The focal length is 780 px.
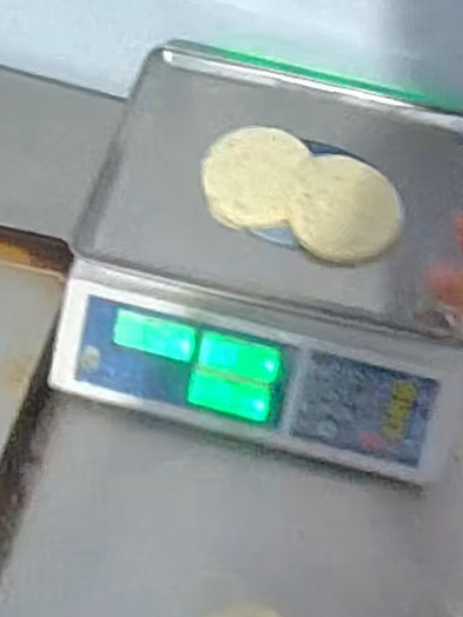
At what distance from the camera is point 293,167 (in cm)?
66.0

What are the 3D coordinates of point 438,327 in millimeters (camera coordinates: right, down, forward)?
(168, 15, 621)

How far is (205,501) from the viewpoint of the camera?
28.29 inches

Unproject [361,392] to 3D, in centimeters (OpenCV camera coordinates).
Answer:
(10.8, 6.9, 64.1)

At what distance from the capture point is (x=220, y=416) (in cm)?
66.5

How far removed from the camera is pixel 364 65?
0.74 metres

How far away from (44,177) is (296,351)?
1.514 feet

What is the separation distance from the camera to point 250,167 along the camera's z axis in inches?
26.01

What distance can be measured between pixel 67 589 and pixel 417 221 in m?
0.47

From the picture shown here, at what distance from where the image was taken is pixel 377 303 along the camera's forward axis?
2.540ft

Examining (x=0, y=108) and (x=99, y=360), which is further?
(x=0, y=108)

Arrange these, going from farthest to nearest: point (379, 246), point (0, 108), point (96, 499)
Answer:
point (0, 108), point (96, 499), point (379, 246)

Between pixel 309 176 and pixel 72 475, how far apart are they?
1.097 ft

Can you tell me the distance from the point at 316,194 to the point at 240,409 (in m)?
0.19

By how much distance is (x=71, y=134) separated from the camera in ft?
3.12

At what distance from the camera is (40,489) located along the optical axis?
2.307 feet

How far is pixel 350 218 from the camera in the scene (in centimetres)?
64.0

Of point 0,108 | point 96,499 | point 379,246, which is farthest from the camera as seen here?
point 0,108

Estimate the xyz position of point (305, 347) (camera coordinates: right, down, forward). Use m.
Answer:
(0.062, 0.032, 0.638)

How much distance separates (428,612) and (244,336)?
0.914 feet

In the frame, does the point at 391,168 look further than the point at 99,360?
Yes

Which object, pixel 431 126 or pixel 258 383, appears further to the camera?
pixel 431 126

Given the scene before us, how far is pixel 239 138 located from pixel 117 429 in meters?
0.28
